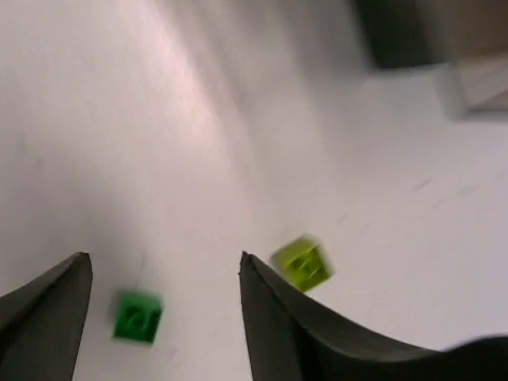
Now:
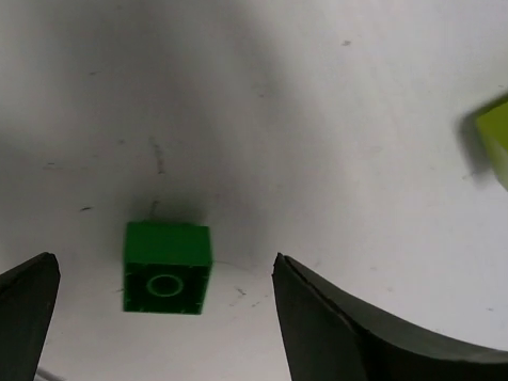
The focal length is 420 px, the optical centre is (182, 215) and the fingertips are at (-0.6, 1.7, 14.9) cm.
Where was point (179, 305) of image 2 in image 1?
[143, 337]
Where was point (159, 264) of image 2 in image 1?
[138, 306]
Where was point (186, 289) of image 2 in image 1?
[148, 325]
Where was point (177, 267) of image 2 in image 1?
[146, 310]
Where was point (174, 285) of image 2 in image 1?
[142, 322]
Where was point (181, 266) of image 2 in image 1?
[148, 310]
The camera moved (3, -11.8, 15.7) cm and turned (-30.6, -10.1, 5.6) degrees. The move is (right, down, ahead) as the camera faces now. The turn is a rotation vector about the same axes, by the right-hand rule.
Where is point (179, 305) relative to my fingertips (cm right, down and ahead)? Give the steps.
Match in image 1: (143, 337)
Lens distortion: small
Corrected for the turn = (143, 337) rotated by (30.6, 10.1, -5.6) degrees = (220, 106)
Disparity in y = 106 - 305 = -199 px
Pixels from centre = 106 - 215 = -109 px
Depth = (focal length × move down - pixels from centre × move ahead) / disparity = (420 × (-11.8) - (-109) × 15.7) / (-199) = (-4956 - (-1711.3)) / (-199) = -3244.7 / (-199) = 16.3 cm
Right of the camera = (x - centre x) × depth / focal length = (179 - 182) × 16.3 / 420 = -0.1 cm
Down from the camera = (y - centre y) × depth / focal length = (305 - 215) × 16.3 / 420 = 3.5 cm
From the fingertips = (right, down, depth) - fingertips = (-0.1, 3.5, 16.3) - (-0.6, 1.7, 14.9) = (0.5, 1.8, 1.4) cm
If I closed now, would that point be between the fingertips? no
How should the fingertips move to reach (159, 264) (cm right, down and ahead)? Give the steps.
Match in image 1: (138, 306)
Lens distortion: small
Corrected for the turn = (138, 306) rotated by (30.6, 10.1, -5.6) degrees = (212, 76)
Disparity in y = 76 - 264 = -188 px
Pixels from centre = 76 - 215 = -139 px
Depth = (focal length × move down - pixels from centre × move ahead) / disparity = (420 × (-11.8) - (-139) × 15.7) / (-188) = (-4956 - (-2182.3)) / (-188) = -2773.7 / (-188) = 14.8 cm
Right of the camera = (x - centre x) × depth / focal length = (159 - 182) × 14.8 / 420 = -0.8 cm
Down from the camera = (y - centre y) × depth / focal length = (264 - 215) × 14.8 / 420 = 1.7 cm
From the fingertips = (right, down, depth) - fingertips = (-0.8, 1.7, 14.8) - (-0.6, 1.7, 14.9) = (-0.2, 0.0, -0.1) cm
If I closed now, would that point be between the fingertips? yes
